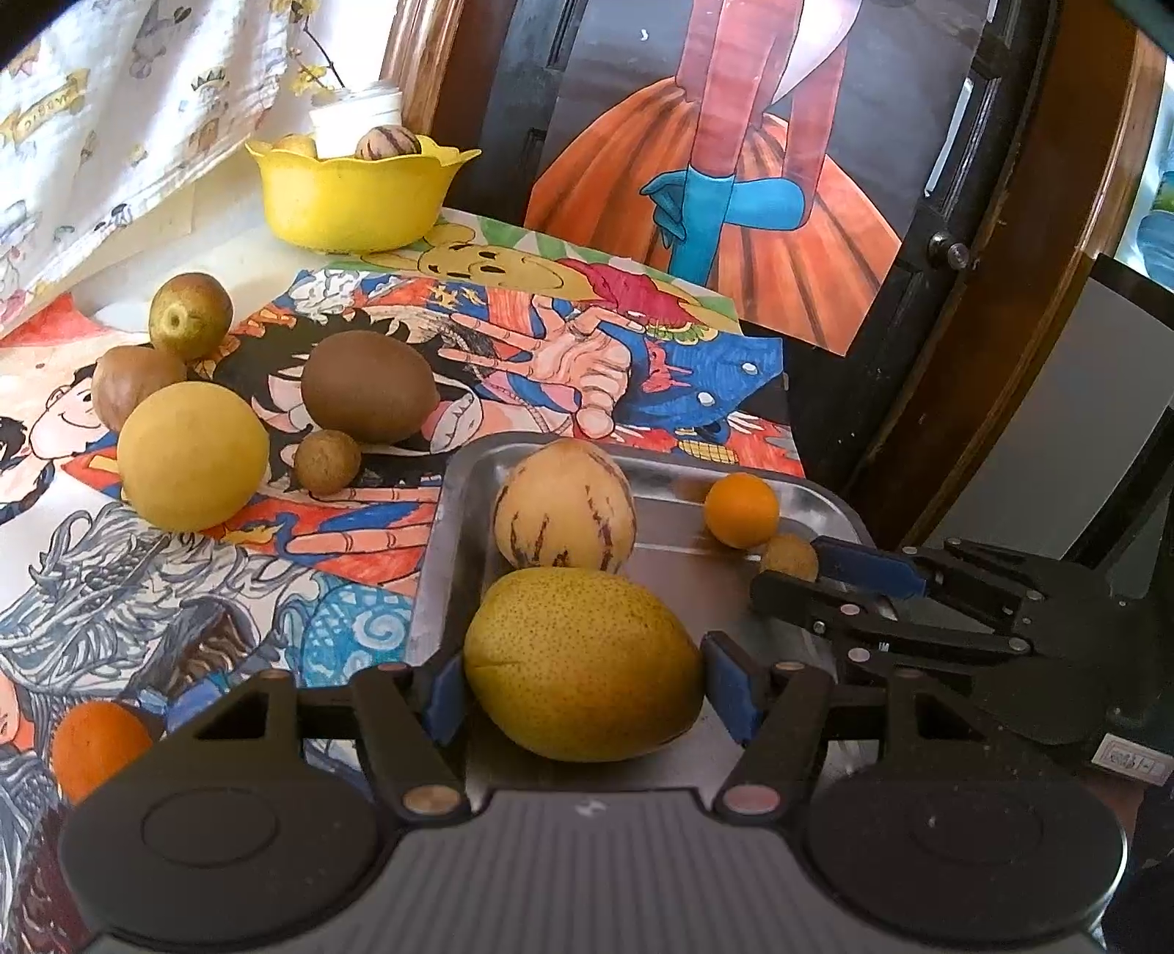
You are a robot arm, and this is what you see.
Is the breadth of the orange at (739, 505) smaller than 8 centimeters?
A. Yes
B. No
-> A. Yes
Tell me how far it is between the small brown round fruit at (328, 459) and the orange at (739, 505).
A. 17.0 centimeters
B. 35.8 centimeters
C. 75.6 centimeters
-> A. 17.0 centimeters
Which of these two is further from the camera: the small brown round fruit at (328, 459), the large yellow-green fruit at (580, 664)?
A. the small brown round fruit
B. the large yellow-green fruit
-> A. the small brown round fruit
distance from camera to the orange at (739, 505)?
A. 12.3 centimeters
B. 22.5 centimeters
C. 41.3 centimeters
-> B. 22.5 centimeters
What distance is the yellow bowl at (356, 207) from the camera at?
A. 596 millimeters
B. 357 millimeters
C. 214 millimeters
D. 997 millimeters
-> B. 357 millimeters
